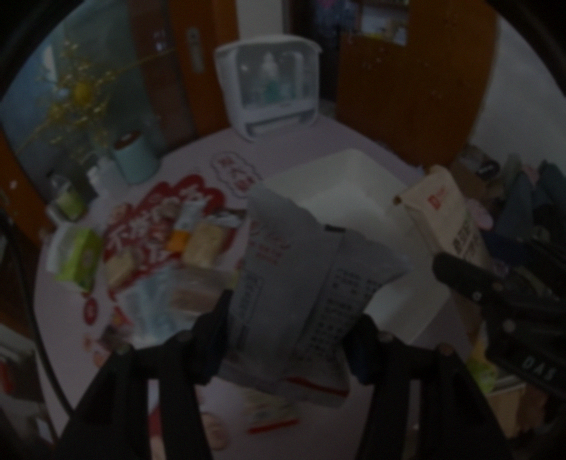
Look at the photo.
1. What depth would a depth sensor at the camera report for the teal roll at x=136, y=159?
Looks like 45.7 cm.
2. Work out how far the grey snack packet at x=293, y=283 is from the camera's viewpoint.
The grey snack packet at x=293, y=283 sits about 7.6 cm away.
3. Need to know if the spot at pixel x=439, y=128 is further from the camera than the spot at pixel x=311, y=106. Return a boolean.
true
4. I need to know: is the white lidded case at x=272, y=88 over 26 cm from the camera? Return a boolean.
true
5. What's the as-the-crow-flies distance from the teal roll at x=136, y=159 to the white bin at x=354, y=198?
Somewhere around 55.2 cm.
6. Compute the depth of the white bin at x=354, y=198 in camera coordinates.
That's 43.2 cm.
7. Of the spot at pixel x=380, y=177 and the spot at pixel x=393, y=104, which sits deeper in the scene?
Looks like the spot at pixel x=393, y=104.
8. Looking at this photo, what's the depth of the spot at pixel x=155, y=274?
The camera is 33.0 cm from the spot at pixel x=155, y=274.
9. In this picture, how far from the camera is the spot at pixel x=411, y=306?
Estimated at 29.8 cm.
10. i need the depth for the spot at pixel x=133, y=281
Its depth is about 34.0 cm.
